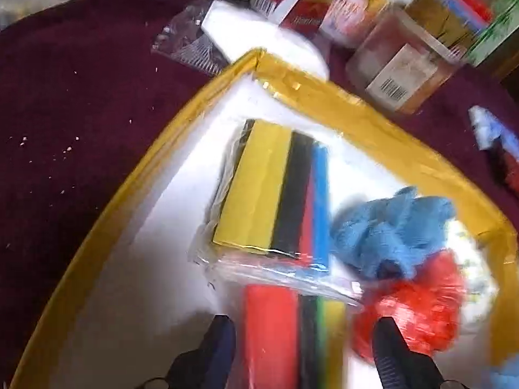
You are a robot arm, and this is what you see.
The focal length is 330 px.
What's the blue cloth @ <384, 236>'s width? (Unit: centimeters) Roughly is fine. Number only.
4
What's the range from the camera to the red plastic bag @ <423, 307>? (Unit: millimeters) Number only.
141
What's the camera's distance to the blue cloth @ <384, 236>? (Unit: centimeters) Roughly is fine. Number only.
15
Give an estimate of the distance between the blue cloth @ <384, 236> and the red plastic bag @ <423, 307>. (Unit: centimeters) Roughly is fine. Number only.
4
